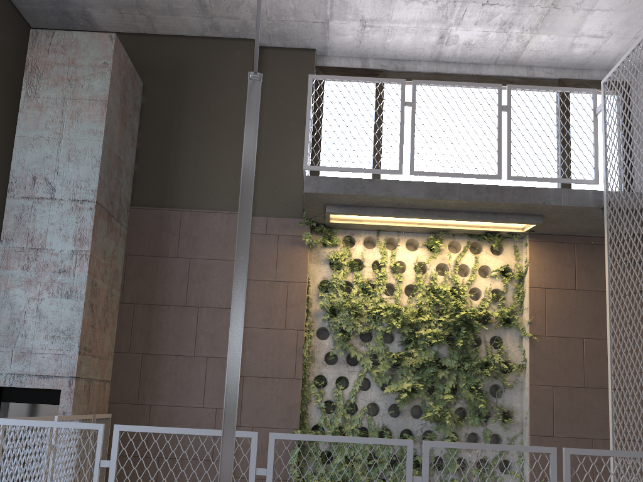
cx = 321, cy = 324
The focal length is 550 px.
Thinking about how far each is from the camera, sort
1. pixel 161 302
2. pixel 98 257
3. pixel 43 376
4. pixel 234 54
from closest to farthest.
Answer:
pixel 43 376 < pixel 98 257 < pixel 161 302 < pixel 234 54

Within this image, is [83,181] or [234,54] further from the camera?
[234,54]

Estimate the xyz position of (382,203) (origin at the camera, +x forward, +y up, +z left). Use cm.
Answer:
(514, 113, -57)

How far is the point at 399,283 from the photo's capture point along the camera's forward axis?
586cm

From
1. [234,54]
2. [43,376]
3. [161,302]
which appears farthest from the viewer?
[234,54]

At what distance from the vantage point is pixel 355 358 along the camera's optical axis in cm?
595

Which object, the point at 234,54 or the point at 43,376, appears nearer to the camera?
the point at 43,376

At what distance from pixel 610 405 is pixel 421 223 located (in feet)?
7.98

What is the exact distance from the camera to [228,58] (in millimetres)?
5993

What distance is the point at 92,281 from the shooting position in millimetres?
4911

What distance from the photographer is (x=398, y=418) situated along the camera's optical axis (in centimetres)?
567

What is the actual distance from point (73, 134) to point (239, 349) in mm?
3670

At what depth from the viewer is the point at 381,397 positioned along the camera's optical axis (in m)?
5.70

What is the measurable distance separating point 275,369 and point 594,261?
351 centimetres

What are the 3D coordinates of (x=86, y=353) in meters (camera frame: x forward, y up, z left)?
(4.85, -0.26, 2.07)

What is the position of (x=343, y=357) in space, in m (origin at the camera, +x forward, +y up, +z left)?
(5.76, -0.35, -0.23)

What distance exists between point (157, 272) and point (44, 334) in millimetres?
1295

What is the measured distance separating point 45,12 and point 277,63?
2.47 metres

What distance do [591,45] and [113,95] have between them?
494cm

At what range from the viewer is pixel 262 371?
18.4ft

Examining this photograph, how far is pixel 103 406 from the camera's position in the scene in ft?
17.4

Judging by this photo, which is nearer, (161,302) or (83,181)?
(83,181)

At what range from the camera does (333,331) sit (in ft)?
19.0
